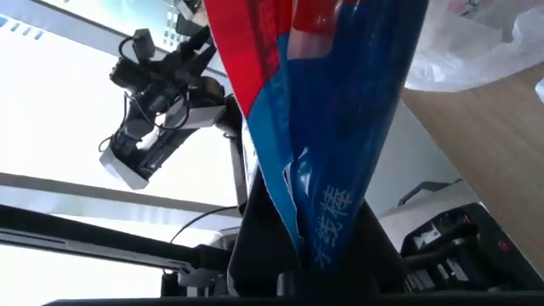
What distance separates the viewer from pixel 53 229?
1.033ft

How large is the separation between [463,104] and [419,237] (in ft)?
2.347

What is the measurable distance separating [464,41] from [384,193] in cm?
101.7

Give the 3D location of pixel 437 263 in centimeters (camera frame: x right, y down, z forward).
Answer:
(53.0, 36.3, 88.9)

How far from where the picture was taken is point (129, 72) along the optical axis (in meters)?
0.542

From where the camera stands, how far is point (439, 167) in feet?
3.730

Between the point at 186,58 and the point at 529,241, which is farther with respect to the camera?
the point at 186,58

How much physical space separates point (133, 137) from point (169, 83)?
0.157 meters

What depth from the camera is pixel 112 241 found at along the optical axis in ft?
1.165

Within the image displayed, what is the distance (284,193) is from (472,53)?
17.81 inches

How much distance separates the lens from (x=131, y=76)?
54.4cm

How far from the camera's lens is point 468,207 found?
2.899 ft

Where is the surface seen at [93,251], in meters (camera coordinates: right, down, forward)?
(-0.225, 0.126, 0.346)

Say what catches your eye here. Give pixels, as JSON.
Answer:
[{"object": "packet", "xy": [341, 110]}]

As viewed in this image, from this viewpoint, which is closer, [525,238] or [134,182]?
[525,238]

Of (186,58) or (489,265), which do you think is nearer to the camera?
(186,58)

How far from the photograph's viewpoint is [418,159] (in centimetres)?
122.7

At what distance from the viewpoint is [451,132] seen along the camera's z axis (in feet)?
1.438
